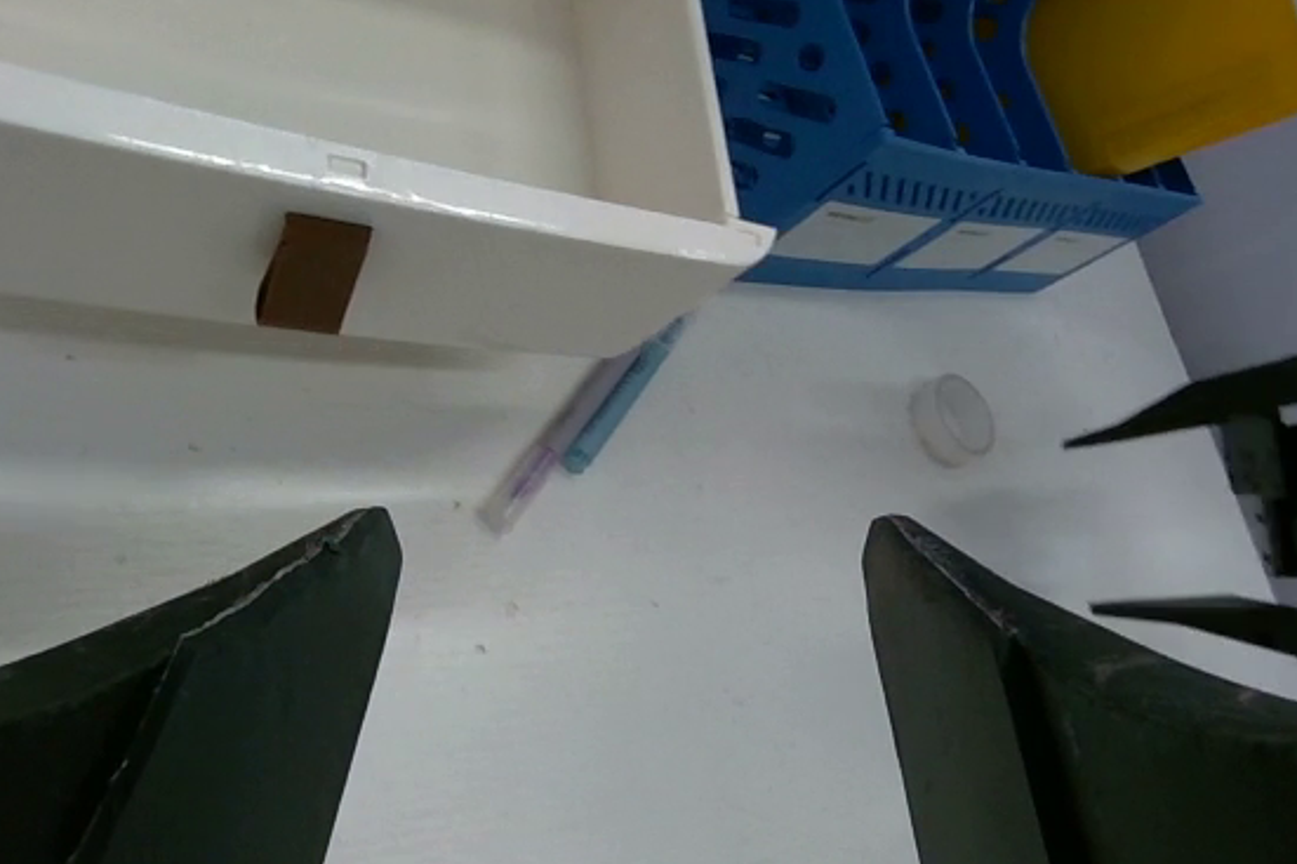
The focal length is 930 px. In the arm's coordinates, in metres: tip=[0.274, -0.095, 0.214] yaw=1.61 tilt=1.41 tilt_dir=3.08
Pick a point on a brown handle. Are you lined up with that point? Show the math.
Brown handle: pixel (314, 276)
Going straight down, the gripper lands at: (296, 724)
Error right in the image ≈ -0.044 m
Error up in the image ≈ 0.083 m
Image right, in the arm's axes = (cos(yaw), sin(yaw)) = (cos(1.61), sin(1.61)) = (-0.039, 0.999)
Image up, in the arm's axes = (-sin(yaw), cos(yaw)) = (-0.999, -0.039)
Move = error right * image right + error up * image up = -0.044 * (-0.039, 0.999) + 0.083 * (-0.999, -0.039) = (-0.081, -0.047) m
Goal = tip + move = (0.274, -0.095) + (-0.081, -0.047) = (0.193, -0.142) m
Distance to move = sqrt((-0.081)^2 + (-0.047)^2) = 0.094 m
Lined up (within 0.02 m)? 0.094 >= 0.02, so no
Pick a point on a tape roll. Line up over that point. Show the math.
Tape roll: pixel (954, 417)
Going straight down, the gripper lands at: (296, 724)
Error right in the image ≈ 0.332 m
Error up in the image ≈ 0.209 m
Image right, in the arm's axes = (cos(yaw), sin(yaw)) = (cos(1.61), sin(1.61)) = (-0.039, 0.999)
Image up, in the arm's axes = (-sin(yaw), cos(yaw)) = (-0.999, -0.039)
Move = error right * image right + error up * image up = 0.332 * (-0.039, 0.999) + 0.209 * (-0.999, -0.039) = (-0.222, 0.324) m
Goal = tip + move = (0.274, -0.095) + (-0.222, 0.324) = (0.052, 0.229) m
Distance to move = sqrt((-0.222)^2 + 0.324^2) = 0.393 m
Lined up before the move (within 0.02 m)? 0.393 >= 0.02, so no
